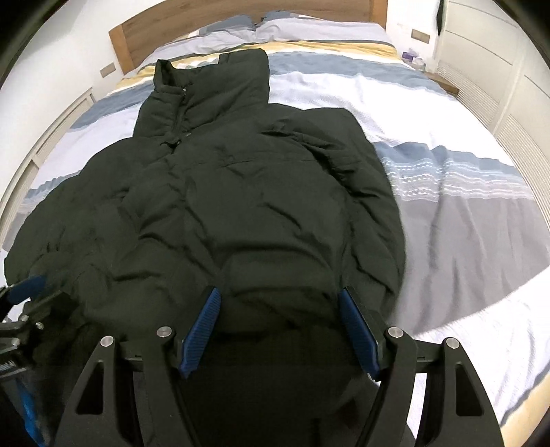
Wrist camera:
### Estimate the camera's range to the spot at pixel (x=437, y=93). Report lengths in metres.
Roughly 0.416 m

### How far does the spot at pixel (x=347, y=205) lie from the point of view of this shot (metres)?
Roughly 0.147 m

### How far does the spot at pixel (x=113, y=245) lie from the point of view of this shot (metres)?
Roughly 0.145 m

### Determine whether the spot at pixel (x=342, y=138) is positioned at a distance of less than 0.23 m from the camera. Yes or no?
Yes

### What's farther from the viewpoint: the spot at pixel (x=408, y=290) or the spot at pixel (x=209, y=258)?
The spot at pixel (x=408, y=290)

